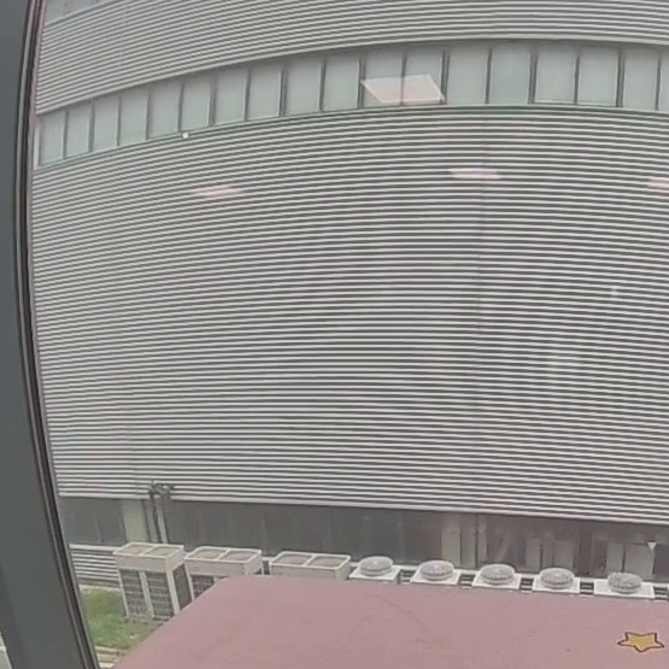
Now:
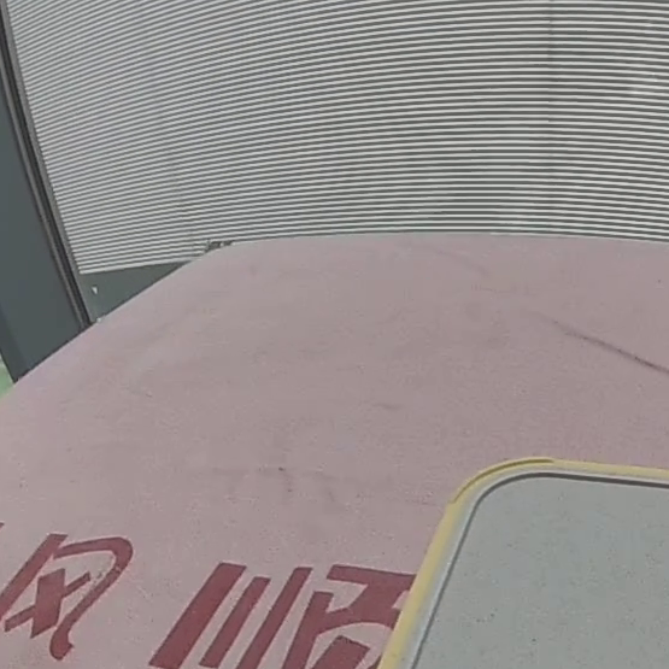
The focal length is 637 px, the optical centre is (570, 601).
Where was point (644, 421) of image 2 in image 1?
out of view
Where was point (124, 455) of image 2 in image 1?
out of view
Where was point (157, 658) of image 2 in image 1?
out of view
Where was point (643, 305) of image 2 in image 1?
[521, 651]
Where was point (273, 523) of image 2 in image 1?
out of view
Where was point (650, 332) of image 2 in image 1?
out of view
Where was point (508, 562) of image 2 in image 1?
out of view
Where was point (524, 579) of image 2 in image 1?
out of view
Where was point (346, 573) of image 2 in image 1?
out of view
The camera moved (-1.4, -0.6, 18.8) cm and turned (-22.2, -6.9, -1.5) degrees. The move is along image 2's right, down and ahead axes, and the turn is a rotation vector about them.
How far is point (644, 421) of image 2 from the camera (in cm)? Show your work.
Same point in image 1: out of view, so can't triangulate
Depth by eye ≈ 22.5 cm
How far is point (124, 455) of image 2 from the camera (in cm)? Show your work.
Same point in image 1: out of view, so can't triangulate
Depth by eye ≈ 21.3 cm
